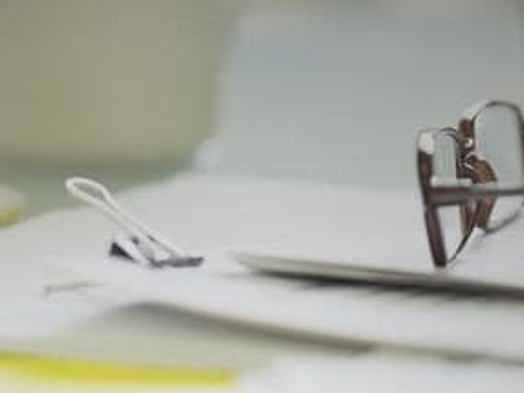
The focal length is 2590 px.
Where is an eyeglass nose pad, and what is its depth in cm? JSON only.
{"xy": [482, 177], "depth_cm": 58.9}
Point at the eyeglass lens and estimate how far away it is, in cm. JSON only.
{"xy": [502, 157], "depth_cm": 60.7}
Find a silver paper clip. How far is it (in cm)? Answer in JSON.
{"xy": [133, 230], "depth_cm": 56.6}
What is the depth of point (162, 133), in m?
0.70
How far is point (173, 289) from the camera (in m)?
0.53
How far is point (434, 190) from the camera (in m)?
0.55
